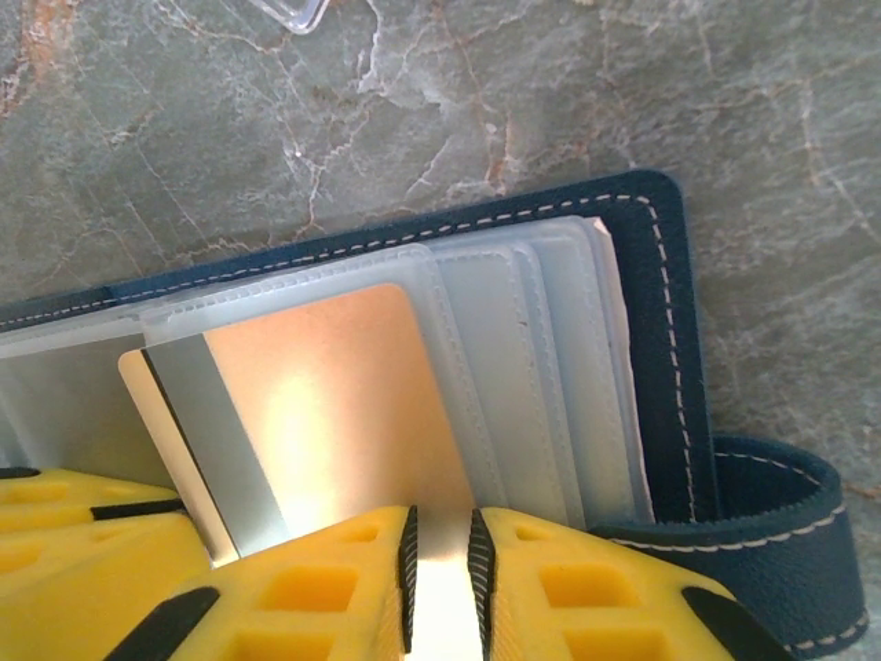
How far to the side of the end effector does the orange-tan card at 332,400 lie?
Left by 0.7 in
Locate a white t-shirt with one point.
I don't see the white t-shirt anywhere in the frame.
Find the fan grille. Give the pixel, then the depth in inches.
I can't tell, because I don't see any fan grille.
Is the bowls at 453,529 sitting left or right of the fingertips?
I can't spot any bowls.
